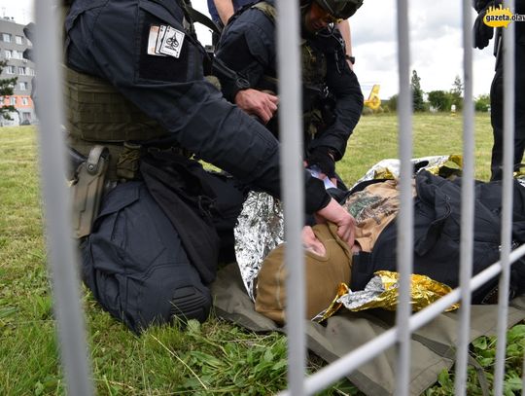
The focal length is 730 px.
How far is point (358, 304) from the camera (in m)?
1.860
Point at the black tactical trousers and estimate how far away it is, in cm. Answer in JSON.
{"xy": [148, 260], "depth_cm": 199.8}
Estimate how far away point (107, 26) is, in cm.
190.7
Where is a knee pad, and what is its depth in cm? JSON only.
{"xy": [191, 304], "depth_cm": 194.4}
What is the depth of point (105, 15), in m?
1.909
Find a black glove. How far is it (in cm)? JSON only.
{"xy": [323, 160], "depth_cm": 282.0}
